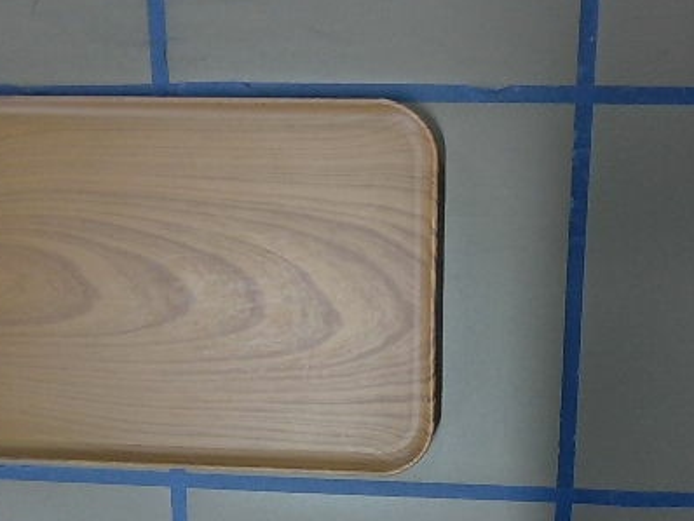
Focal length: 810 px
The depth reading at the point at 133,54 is 0.482 m.
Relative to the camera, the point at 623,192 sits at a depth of 0.447 m.
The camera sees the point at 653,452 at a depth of 0.467 m.
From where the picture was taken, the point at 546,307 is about 0.465 m away.
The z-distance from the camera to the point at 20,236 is 0.509 m.
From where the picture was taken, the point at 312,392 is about 0.494 m away.
